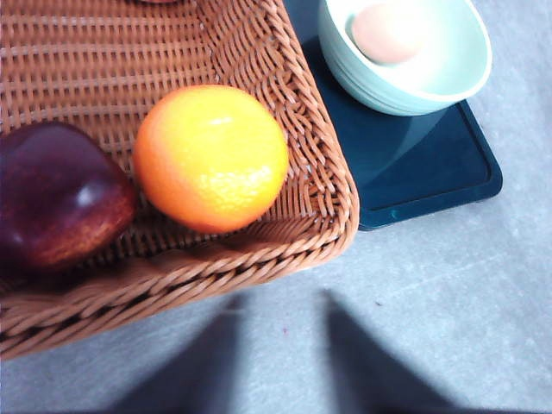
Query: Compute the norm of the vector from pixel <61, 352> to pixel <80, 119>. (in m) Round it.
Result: 0.12
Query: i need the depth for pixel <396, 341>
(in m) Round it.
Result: 0.25
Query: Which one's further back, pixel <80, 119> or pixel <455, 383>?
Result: pixel <455, 383>
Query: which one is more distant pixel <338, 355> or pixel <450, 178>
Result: pixel <450, 178>
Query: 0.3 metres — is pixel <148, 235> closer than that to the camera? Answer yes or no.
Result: yes
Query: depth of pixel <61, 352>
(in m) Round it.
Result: 0.19
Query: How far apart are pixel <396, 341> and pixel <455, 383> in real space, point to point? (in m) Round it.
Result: 0.05
